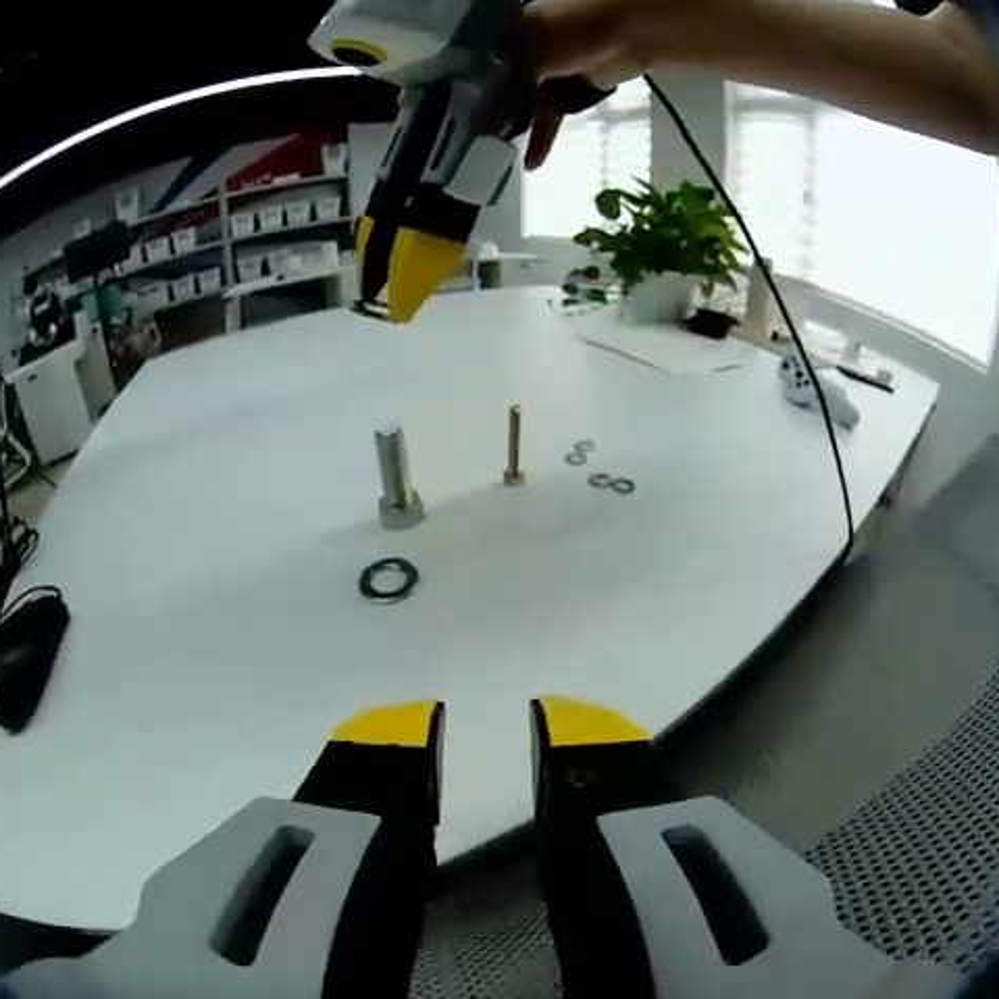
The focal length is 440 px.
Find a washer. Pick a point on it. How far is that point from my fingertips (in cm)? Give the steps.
Where the fingertips would meet: pixel (469, 677), depth ≈ 12.4 cm
Washer: pixel (400, 567), depth ≈ 26.7 cm
Forward = object depth − fingertip depth = 26.7 − 12.4 = 14.3 cm
Right of the fingertips ≈ -4.5 cm
Down from the fingertips ≈ -1.4 cm
Straight-line distance = √(forward² + right² + down²) = √(14.3² + (-4.5)² + (-1.4)²) = 15.1 cm
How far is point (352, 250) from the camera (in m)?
2.937
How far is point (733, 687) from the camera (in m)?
0.193
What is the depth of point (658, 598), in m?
0.241
